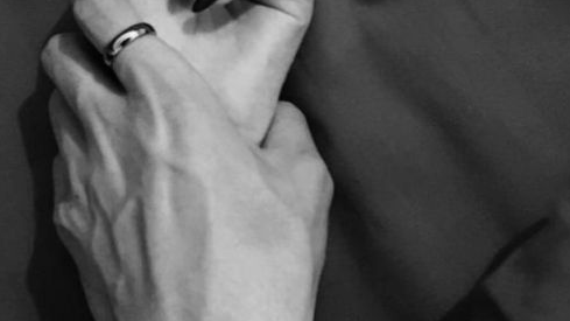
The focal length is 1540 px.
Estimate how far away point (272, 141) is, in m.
0.564
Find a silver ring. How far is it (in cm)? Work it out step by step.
Position in the image: (126, 40)
Edge pixels: (104, 56), (149, 23)
Span in pixels = √((149 - 104)² + (56 - 23)²) = 56 px
True span ≈ 2.0 cm
Depth = focal length × true span / span in pixels = 1540 × 2.0 / 56 = 55.0 cm
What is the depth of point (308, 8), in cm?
57.1
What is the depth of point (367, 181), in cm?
55.4
